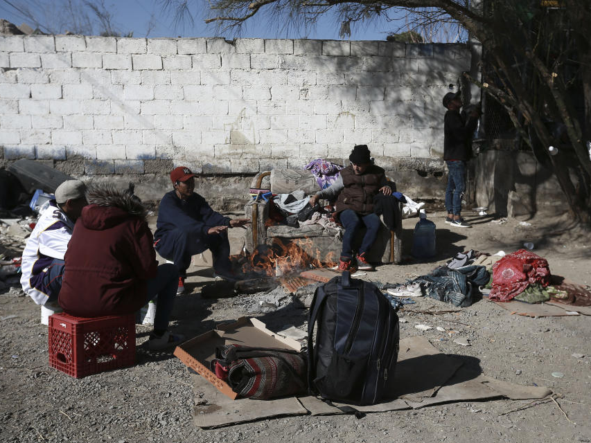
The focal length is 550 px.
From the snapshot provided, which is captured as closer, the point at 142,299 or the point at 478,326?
the point at 142,299

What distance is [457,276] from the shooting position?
5.65m

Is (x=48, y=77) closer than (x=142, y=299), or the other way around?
(x=142, y=299)

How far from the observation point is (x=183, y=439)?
3083mm

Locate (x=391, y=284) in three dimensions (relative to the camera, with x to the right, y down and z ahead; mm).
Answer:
(1048, 694, 5962)

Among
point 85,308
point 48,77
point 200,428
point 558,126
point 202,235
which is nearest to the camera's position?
point 200,428

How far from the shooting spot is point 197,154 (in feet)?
32.9

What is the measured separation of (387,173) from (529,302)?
16.8 ft

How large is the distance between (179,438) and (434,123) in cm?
834

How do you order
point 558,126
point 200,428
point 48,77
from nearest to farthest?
point 200,428
point 558,126
point 48,77

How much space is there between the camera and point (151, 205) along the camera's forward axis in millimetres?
10066

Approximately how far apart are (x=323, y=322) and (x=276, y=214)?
13.0ft

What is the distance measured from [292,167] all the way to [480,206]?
3511 millimetres

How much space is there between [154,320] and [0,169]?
691 cm

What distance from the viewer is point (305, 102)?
32.8ft

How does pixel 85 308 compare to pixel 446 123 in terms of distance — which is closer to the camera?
pixel 85 308

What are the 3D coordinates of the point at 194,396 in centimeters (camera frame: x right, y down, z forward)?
(-65, 113, 353)

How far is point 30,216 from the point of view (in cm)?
933

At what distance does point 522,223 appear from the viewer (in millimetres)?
8498

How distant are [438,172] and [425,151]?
0.47m

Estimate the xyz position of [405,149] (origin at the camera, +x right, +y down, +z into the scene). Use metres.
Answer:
(2.06, -1.34, 10.19)

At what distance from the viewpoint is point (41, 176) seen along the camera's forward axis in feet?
31.2

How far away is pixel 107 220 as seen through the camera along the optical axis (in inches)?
150
